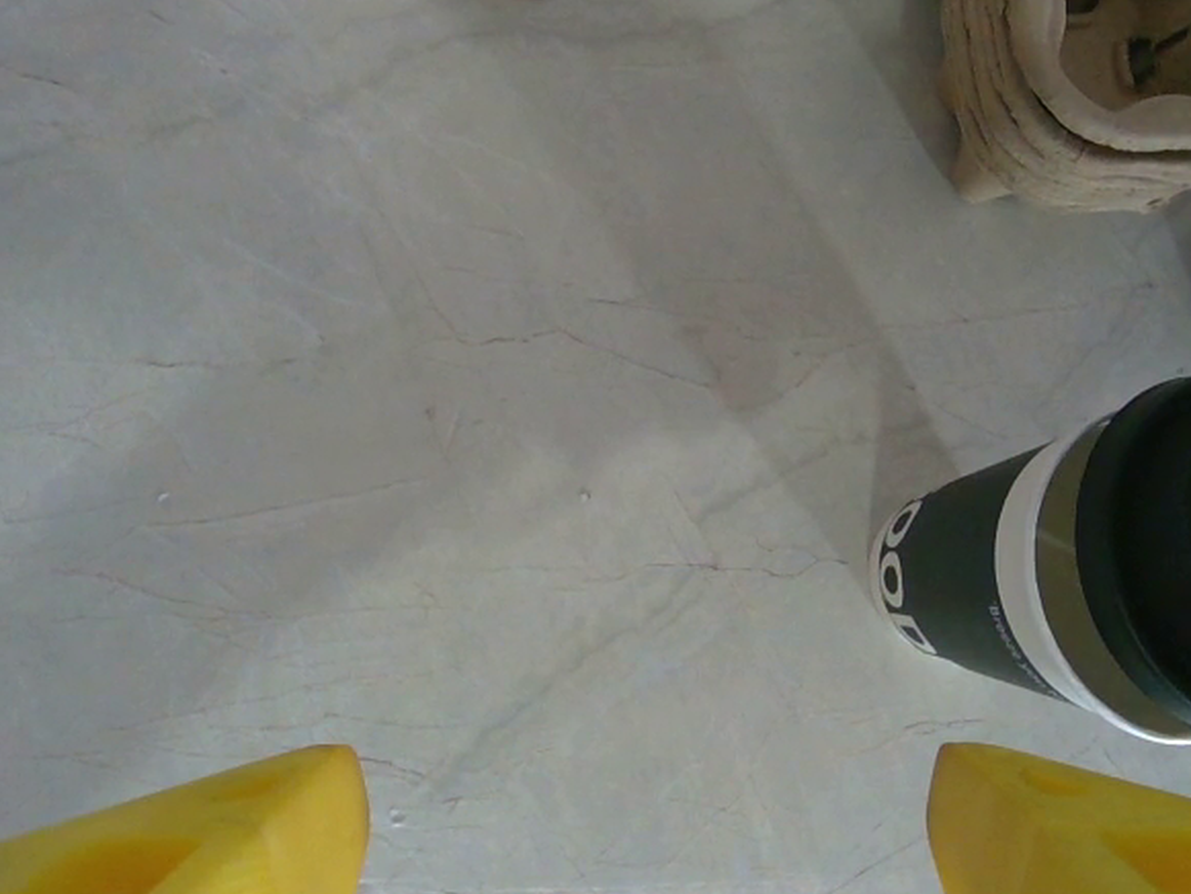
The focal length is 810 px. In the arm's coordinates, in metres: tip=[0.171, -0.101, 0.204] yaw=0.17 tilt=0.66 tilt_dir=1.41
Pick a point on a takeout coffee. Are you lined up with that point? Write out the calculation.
Takeout coffee: at (1023, 585)
Where the gripper would land if lowered vertically: (509, 677)
Offset right in the picture ≈ 0.120 m
Offset up in the picture ≈ 0.027 m
Picture right, in the arm's axes = (cos(yaw), sin(yaw)) = (cos(0.17), sin(0.17)) = (0.986, 0.169)
Picture up, in the arm's axes = (-sin(yaw), cos(yaw)) = (-0.169, 0.986)
Move = offset right × picture right + offset up × picture up = 0.120 × (0.986, 0.169) + 0.027 × (-0.169, 0.986) = (0.114, 0.047) m
Goal = tip + move = (0.171, -0.101) + (0.114, 0.047) = (0.285, -0.054) m
Length of the move = √(0.114² + 0.047²) = 0.123 m
Lined up (within 0.02 m)? 0.123 ≥ 0.02, so no
